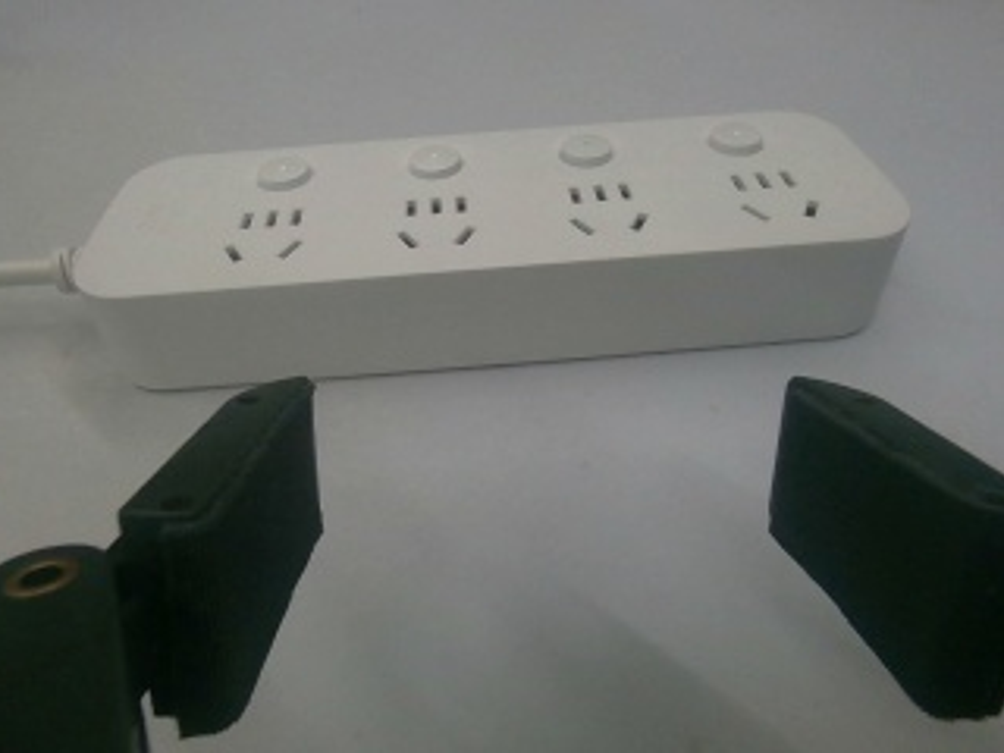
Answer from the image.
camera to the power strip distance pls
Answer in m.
Somewhere near 0.158m.
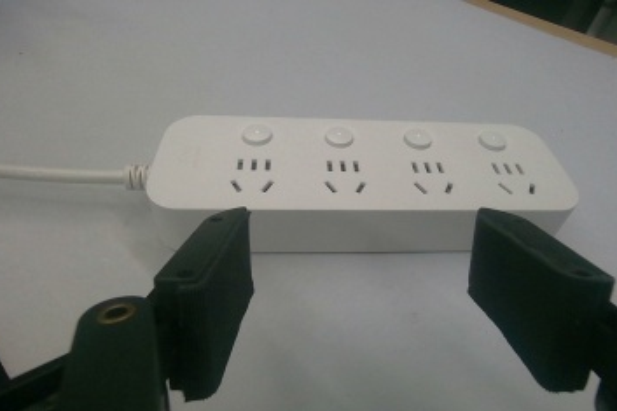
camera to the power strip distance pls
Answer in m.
Somewhere near 0.172m.
